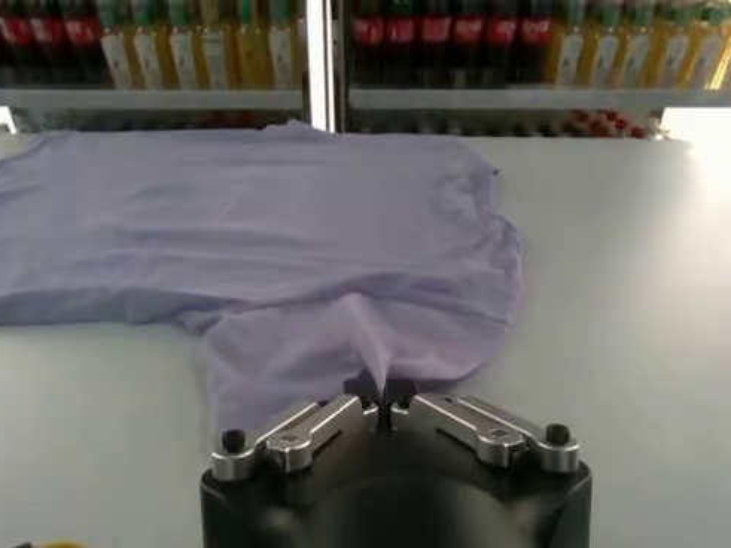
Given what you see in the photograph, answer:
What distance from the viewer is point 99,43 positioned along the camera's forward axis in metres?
1.062

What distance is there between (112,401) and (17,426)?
1.84 inches

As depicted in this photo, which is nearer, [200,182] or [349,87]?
[200,182]

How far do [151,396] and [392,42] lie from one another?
0.987 m

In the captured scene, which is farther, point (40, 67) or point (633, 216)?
point (40, 67)

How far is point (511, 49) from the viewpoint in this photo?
107.6cm

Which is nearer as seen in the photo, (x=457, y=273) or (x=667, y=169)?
(x=457, y=273)

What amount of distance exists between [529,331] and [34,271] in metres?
0.356

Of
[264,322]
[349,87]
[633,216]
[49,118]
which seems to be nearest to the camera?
[264,322]

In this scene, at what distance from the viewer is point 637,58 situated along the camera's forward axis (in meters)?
1.067

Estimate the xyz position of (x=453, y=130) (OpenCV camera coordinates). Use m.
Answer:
(0.233, -0.381, 1.309)

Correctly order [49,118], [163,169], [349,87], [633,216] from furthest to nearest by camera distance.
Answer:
[49,118], [349,87], [163,169], [633,216]

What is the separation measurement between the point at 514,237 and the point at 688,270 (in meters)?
0.130

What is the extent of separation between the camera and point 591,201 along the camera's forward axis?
468 millimetres

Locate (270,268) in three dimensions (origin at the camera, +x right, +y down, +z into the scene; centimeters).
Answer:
(-7.1, -0.4, 36.7)

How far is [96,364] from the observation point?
0.961ft

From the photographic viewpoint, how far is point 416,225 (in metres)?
0.422

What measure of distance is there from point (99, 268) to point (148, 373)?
0.123 metres

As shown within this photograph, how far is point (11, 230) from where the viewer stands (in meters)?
0.417

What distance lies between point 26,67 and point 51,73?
5.2 cm

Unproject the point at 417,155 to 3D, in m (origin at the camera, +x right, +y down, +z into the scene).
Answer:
(0.059, -0.133, 0.557)

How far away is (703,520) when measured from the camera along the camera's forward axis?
8.19 inches

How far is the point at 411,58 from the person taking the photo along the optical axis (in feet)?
3.563
